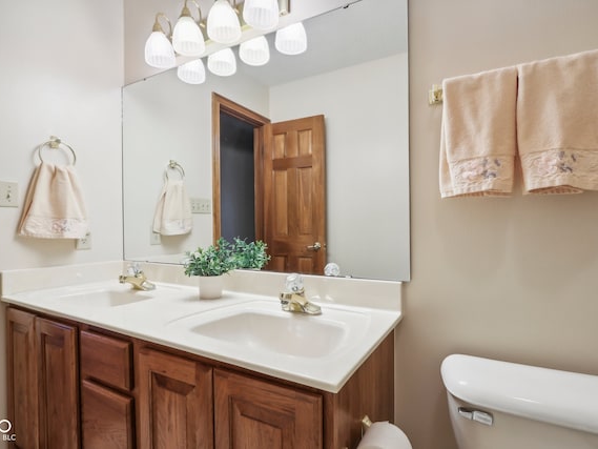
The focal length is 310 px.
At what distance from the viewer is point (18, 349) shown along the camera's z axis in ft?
4.11

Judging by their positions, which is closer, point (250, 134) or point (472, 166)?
point (472, 166)

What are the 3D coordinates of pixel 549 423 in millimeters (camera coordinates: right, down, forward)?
(527, 419, 638)

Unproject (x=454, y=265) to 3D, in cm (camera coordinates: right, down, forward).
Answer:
(47, 13, 93)

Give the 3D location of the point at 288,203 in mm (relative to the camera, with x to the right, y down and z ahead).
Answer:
(-42, -85, 1240)

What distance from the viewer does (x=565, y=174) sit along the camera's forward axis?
2.29 feet

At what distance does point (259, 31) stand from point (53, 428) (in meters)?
1.71

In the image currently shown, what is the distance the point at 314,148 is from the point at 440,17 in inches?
22.4

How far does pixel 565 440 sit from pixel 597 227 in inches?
19.9

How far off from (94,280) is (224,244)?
0.78 meters

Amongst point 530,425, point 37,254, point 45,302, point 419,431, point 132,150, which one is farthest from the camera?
point 132,150

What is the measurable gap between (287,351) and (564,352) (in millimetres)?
768

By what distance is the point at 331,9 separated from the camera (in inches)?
44.8

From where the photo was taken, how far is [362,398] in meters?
0.74

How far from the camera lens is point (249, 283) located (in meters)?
1.30

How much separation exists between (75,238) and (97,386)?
2.55ft

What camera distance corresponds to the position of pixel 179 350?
2.55ft

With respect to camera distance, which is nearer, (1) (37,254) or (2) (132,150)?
(1) (37,254)

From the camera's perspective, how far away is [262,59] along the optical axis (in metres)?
1.30

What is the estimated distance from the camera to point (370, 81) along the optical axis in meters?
1.07

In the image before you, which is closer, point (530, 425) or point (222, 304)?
point (530, 425)

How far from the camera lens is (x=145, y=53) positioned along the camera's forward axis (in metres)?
1.53

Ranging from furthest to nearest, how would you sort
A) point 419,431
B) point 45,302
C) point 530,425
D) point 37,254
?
1. point 37,254
2. point 45,302
3. point 419,431
4. point 530,425
